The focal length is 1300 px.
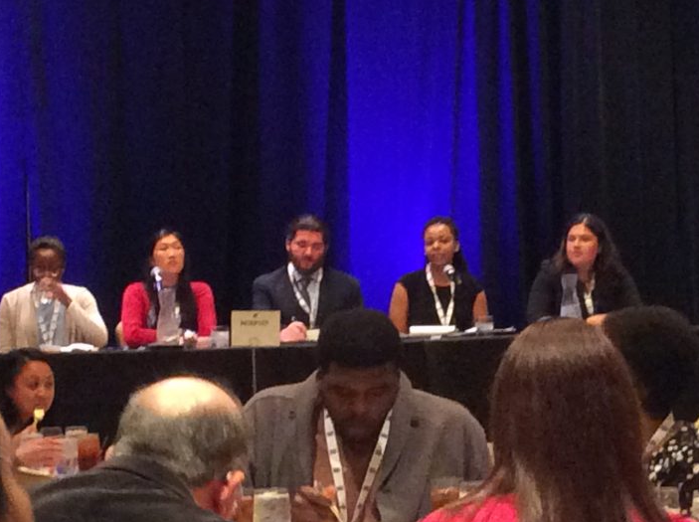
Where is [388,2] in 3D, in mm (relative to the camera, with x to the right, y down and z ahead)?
(260, -1737, 8718)

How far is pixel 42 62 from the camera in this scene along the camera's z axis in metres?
8.43

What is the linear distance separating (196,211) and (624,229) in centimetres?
277

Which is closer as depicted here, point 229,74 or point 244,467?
point 244,467

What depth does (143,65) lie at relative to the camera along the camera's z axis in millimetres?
8511

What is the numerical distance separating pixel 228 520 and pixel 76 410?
13.5 ft

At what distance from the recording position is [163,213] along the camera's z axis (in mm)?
8587

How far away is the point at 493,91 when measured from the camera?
331 inches

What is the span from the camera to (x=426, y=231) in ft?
24.3

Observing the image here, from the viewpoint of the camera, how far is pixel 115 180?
8.53 meters

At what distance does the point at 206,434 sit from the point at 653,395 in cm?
130

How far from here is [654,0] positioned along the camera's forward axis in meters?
8.16

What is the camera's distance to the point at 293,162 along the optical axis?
341 inches

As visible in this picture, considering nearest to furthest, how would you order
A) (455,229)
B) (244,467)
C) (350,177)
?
(244,467) < (455,229) < (350,177)

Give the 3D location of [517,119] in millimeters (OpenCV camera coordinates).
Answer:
(1082, -909, 8347)

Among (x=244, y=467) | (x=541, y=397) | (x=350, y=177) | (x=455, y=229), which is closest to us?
(x=541, y=397)

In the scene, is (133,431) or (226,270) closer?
(133,431)

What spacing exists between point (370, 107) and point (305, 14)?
2.48 feet

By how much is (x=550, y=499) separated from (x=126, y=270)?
6.84 m

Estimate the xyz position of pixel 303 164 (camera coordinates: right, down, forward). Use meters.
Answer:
(-0.30, -0.64, 8.67)

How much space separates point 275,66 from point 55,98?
56.8 inches

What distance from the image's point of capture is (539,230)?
331 inches
